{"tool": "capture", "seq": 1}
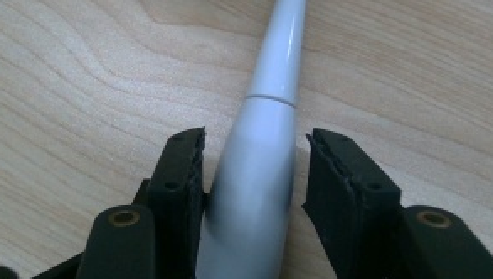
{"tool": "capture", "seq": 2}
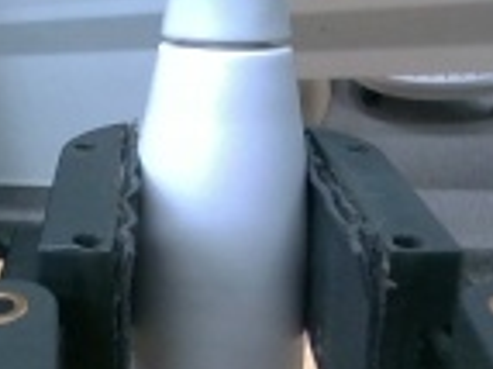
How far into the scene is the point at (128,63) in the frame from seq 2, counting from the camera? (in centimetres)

151.8

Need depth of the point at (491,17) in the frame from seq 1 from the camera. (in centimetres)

12.9

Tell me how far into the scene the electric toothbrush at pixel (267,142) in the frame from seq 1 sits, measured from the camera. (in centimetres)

8.8

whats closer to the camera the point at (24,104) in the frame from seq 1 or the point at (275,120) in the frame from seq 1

point at (275,120) in the frame from seq 1

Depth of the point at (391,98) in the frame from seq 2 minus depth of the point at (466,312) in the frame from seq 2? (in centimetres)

192.9

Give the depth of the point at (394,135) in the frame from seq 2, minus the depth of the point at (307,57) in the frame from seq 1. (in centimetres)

170.2

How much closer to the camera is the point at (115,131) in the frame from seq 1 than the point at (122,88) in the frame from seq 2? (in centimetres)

142.9

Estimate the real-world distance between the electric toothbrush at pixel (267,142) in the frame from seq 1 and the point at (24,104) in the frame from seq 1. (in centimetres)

9.3

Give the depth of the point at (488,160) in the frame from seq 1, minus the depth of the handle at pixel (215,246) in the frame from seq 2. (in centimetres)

3.0

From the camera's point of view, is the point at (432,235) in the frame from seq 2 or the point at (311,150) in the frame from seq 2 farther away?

point at (311,150) in the frame from seq 2

